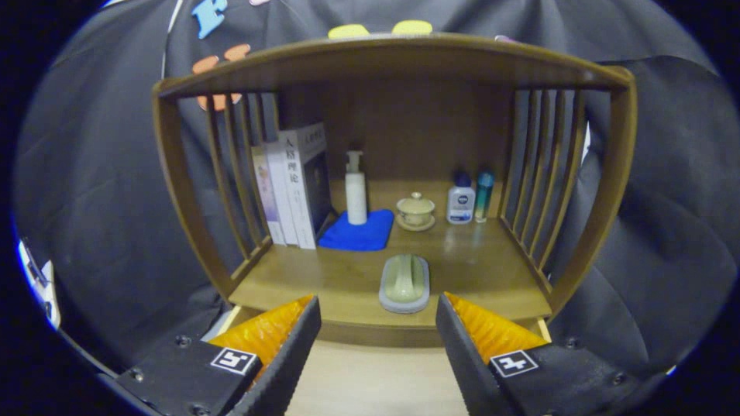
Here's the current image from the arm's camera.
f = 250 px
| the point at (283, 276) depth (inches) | 16.6 |
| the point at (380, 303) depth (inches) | 13.5 |
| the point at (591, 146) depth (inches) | 23.9 |
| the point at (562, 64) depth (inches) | 6.3 |
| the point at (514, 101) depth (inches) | 16.4 |
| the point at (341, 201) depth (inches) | 24.7 |
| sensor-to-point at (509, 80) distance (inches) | 13.2 |
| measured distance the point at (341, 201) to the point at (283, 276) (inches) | 10.9 |
